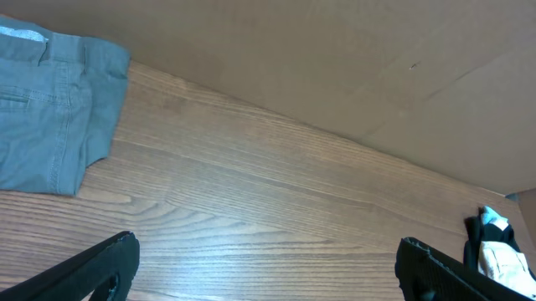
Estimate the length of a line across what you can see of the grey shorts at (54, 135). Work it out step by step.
Actual size ~ 22.8 cm
Edge pixels: (48, 192), (65, 35)
Size in the image = sqrt((65 - 48)**2 + (192 - 35)**2) = 158 px
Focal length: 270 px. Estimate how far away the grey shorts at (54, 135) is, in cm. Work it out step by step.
Distance from the camera = focal length * actual size / size in the image = 270 * 22.8 / 158 = 39.0 cm
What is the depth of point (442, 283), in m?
0.07
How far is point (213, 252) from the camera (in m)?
0.43
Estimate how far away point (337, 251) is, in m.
0.53
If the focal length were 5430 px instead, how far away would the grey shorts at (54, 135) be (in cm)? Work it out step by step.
Distance from the camera = focal length * actual size / size in the image = 5430 * 22.8 / 158 = 783.6 cm
